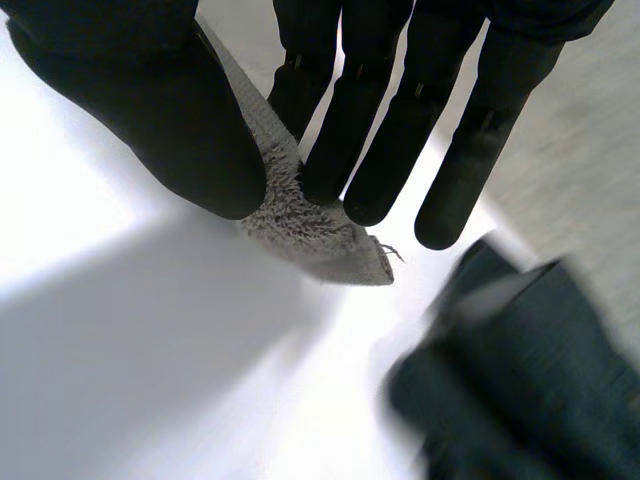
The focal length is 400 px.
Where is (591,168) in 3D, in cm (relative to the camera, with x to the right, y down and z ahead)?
(36.6, -9.1, 51.9)

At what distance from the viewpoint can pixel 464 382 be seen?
0.230 meters

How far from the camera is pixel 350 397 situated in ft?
0.710

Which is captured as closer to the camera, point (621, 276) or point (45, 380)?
point (45, 380)

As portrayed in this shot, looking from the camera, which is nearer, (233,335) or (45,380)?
(45,380)

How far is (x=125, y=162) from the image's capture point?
7.99 inches

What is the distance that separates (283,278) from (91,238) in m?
0.102

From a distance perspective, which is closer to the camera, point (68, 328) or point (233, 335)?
point (68, 328)

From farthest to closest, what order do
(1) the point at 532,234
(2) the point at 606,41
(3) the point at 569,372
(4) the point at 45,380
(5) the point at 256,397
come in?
(1) the point at 532,234, (2) the point at 606,41, (3) the point at 569,372, (5) the point at 256,397, (4) the point at 45,380

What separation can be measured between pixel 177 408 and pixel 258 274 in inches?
3.27

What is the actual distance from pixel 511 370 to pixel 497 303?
4.2 centimetres

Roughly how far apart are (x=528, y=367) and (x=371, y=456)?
0.100 meters

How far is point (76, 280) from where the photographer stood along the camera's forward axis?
0.518ft

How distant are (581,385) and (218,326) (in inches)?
8.11

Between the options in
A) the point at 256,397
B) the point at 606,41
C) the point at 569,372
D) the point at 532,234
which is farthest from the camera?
the point at 532,234

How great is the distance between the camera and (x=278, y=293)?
0.731 ft

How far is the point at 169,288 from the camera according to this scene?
0.182 m

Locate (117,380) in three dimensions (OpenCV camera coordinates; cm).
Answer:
(-7.6, 5.5, 14.8)

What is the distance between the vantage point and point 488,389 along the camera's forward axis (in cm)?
22.7

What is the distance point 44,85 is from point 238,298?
14.5 centimetres

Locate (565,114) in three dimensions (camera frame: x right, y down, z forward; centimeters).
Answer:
(32.7, -16.1, 51.3)

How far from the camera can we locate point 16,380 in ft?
0.425

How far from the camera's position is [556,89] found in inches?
20.06
